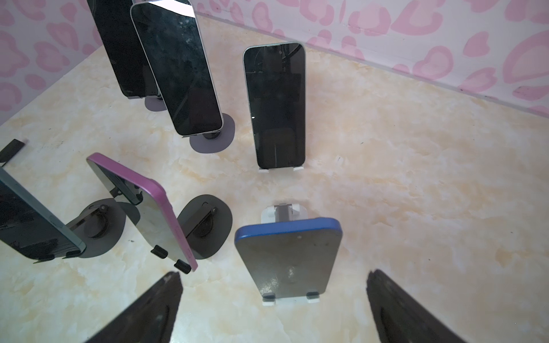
Suppose the blue-edged phone at (288, 251) stays put and the purple phone at (147, 206) gets nudged toward it. Seen from the camera, does the purple phone at (147, 206) slide left or right?
Answer: Right.
An instruction says 'move ___ from the purple phone at (147, 206) to reach the blue-edged phone at (288, 251)' in the camera's view. Which word would make it wrong, right or left?
Answer: Left.
Suppose the photo fades out column by column, beginning on the left. Is the black stand at (98, 226) gone before the middle of the picture?
Answer: Yes.
